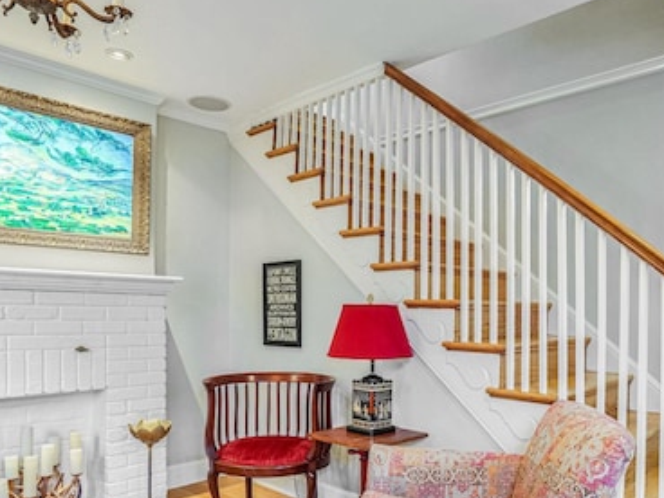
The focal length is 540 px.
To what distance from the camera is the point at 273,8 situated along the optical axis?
2685mm

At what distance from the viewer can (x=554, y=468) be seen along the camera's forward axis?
1.48 m

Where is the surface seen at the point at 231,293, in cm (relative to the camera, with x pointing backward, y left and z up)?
(-423, 72, -35)

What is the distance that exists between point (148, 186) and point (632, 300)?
122 inches

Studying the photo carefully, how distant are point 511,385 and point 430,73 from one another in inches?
103

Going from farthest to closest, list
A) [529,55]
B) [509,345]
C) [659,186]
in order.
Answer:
[529,55] → [659,186] → [509,345]

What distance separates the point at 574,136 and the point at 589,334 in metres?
1.22

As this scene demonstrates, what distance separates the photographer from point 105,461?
10.9ft

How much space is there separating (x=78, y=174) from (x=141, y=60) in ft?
2.59

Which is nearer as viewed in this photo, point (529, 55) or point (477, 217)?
point (477, 217)

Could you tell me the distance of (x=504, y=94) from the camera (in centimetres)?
362

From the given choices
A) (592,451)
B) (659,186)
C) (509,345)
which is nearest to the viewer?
(592,451)

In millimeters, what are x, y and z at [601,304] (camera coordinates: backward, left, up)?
(-2032, -1087, -219)

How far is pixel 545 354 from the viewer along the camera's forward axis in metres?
2.22

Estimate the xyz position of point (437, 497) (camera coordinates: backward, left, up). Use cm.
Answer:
(-188, -39, -91)

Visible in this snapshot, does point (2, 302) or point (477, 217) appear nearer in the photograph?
point (477, 217)

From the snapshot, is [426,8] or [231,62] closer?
[426,8]

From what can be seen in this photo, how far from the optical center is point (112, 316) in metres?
3.43

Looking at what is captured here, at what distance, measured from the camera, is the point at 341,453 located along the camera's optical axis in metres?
3.20

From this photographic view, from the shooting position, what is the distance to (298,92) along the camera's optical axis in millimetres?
3691

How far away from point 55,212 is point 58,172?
234 millimetres

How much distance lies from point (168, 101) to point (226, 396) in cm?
200

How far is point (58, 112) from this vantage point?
3516 millimetres
